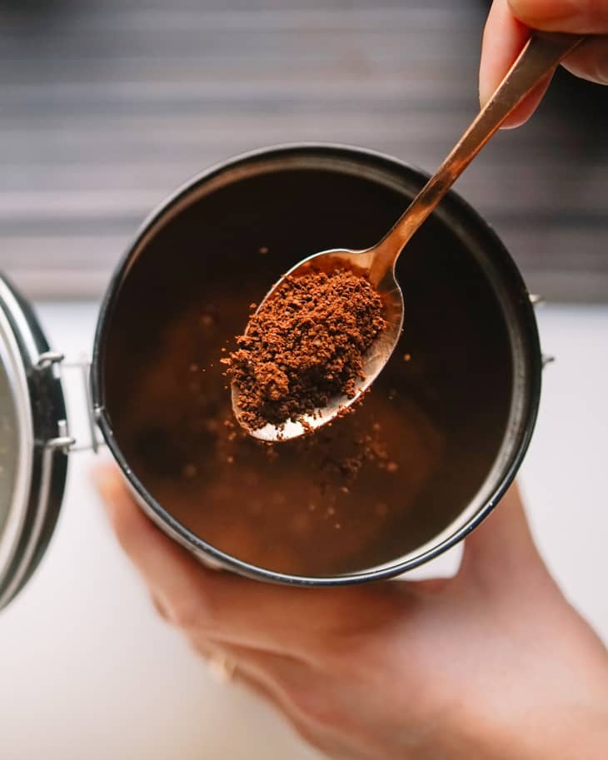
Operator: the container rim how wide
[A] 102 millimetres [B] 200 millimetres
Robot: A
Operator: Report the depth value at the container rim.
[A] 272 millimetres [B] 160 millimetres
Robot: A
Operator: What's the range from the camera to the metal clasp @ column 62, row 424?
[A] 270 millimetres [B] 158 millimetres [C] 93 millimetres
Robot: A
